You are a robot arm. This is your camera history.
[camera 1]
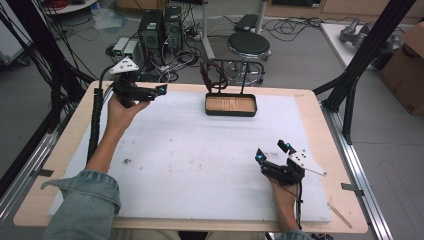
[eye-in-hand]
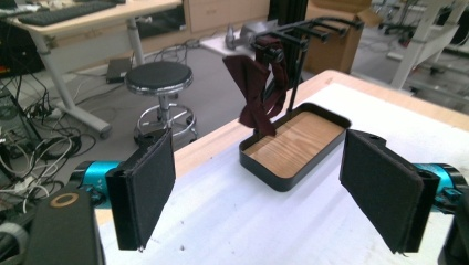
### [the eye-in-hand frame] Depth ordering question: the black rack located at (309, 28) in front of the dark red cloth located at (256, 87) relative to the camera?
no

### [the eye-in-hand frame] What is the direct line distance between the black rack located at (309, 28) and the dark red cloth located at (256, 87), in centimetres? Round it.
About 13 centimeters.

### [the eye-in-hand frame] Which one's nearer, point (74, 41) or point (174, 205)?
Point (174, 205) is in front.

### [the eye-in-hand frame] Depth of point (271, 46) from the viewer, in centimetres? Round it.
Estimated at 25 centimeters.

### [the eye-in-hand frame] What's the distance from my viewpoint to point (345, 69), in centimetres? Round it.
Its depth is about 201 centimeters.

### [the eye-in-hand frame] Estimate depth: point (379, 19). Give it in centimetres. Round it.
Its depth is about 174 centimeters.

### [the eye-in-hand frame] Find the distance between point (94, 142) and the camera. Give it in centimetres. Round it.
137 centimeters from the camera.

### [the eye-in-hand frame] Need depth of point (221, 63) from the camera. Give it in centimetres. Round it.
It's roughly 227 centimeters from the lens.

